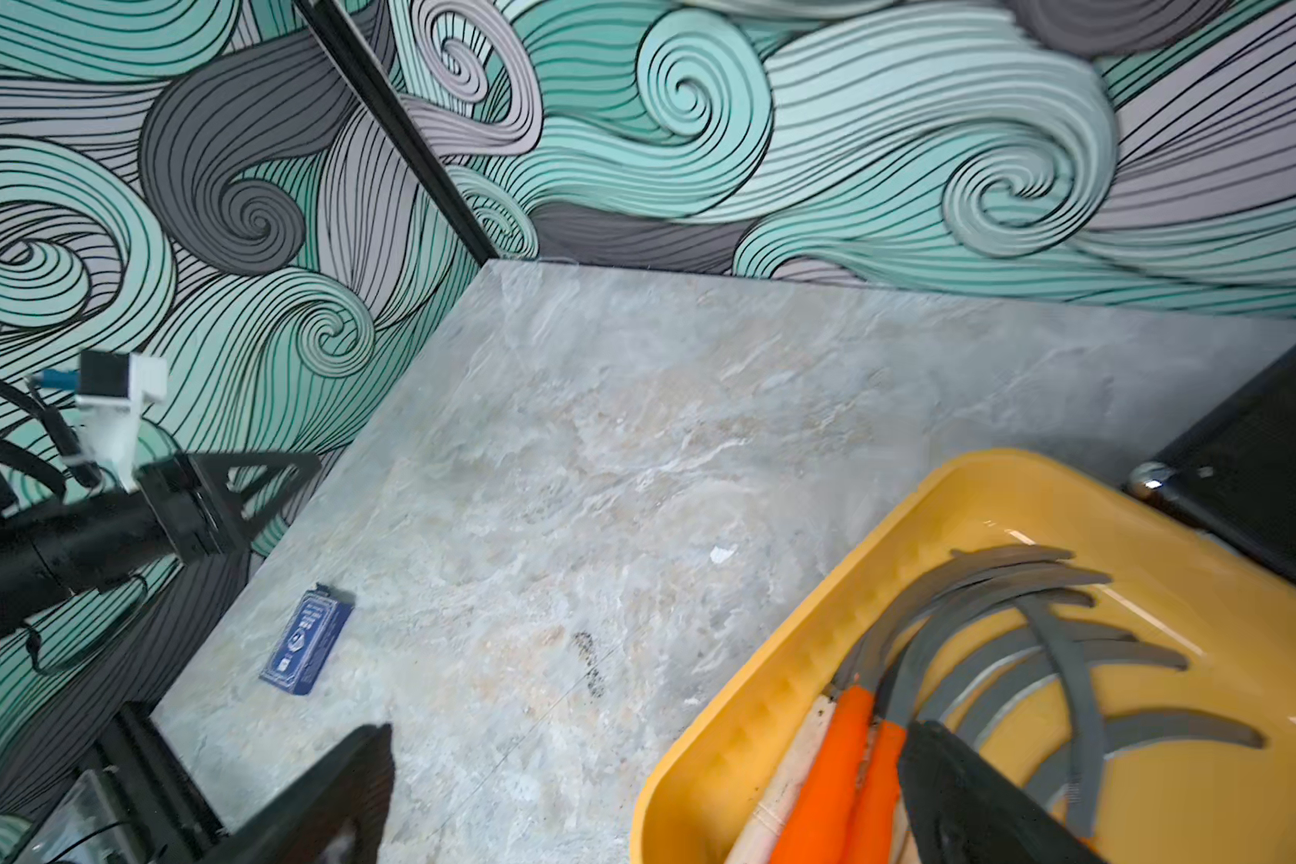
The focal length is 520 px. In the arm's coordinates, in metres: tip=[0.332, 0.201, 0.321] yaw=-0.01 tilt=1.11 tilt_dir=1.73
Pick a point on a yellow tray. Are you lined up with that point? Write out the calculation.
Yellow tray: pixel (1230, 828)
Spot straight below the gripper: (787, 825)
Offset right in the image ≈ 0.229 m
Offset up in the image ≈ -0.003 m
Image right, in the arm's axes = (cos(yaw), sin(yaw)) = (cos(-0.01), sin(-0.01)) = (1.000, -0.010)
Image up, in the arm's axes = (-sin(yaw), cos(yaw)) = (0.010, 1.000)
Move = offset right × image right + offset up × image up = 0.229 × (1.000, -0.010) + (-0.003) × (0.010, 1.000) = (0.229, -0.005) m
Target = tip + move = (0.332, 0.201) + (0.229, -0.005) = (0.561, 0.196) m
Distance to move = √(0.229² + (-0.005)²) = 0.229 m
Lined up (within 0.02 m)? 0.229 ≥ 0.02, so no
